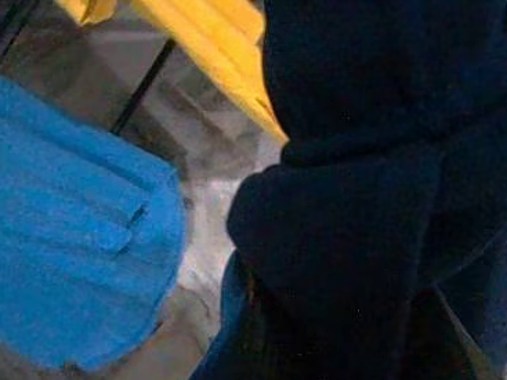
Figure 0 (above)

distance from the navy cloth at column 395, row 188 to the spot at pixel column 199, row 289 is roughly 39 inches
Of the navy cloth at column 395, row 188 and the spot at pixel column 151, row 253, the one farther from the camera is the spot at pixel column 151, row 253.
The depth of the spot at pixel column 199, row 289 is 41 inches.
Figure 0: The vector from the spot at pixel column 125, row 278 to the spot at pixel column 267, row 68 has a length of 31 inches.
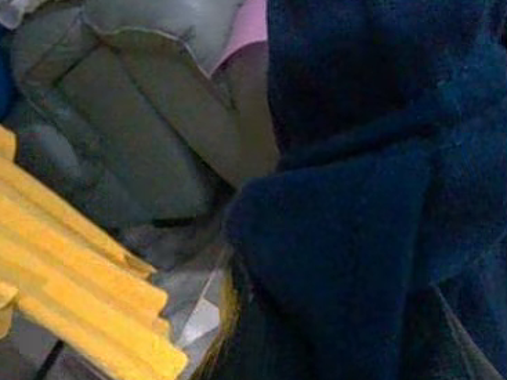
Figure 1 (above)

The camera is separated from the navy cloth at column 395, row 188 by 3 inches.
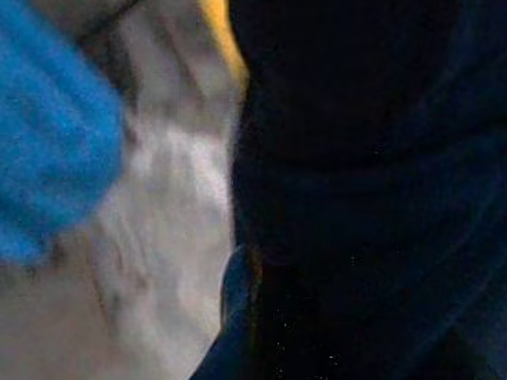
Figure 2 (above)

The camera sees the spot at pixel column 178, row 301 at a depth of 35 inches.
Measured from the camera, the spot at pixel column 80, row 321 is 36 inches away.
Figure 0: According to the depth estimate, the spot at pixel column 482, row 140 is 3 inches from the camera.
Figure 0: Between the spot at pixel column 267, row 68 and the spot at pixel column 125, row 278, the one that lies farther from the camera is the spot at pixel column 125, row 278.
